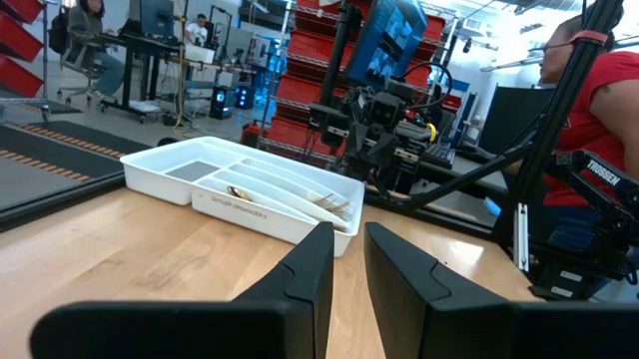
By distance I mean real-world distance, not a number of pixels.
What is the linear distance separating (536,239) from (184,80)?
484.0 centimetres

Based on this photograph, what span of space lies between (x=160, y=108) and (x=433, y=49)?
3.504m

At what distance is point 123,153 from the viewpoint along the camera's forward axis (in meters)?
2.825

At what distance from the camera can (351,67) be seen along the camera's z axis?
118.7cm

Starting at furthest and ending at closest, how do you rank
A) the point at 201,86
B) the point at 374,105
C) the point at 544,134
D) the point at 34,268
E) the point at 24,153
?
the point at 201,86 > the point at 24,153 > the point at 544,134 > the point at 374,105 > the point at 34,268

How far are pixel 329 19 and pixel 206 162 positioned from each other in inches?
80.54

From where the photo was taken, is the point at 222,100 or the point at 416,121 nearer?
the point at 416,121

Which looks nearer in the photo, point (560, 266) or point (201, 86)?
point (560, 266)

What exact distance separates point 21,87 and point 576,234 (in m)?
4.007

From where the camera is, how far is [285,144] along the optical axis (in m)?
2.690

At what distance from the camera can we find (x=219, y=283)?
36.6 cm

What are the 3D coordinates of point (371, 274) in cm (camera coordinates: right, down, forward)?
(1.5, 2.7, 9.5)

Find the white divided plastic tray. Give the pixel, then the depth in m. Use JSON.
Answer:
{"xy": [251, 205], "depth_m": 0.477}

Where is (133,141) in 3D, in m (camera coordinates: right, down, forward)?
(-1.875, -0.415, 3.195)

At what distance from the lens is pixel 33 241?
347 millimetres

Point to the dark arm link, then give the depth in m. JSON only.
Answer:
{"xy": [608, 173], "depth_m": 0.625}

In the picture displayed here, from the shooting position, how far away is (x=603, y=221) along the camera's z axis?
0.686 meters

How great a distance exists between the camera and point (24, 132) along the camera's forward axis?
8.829 ft

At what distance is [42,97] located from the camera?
3120 millimetres
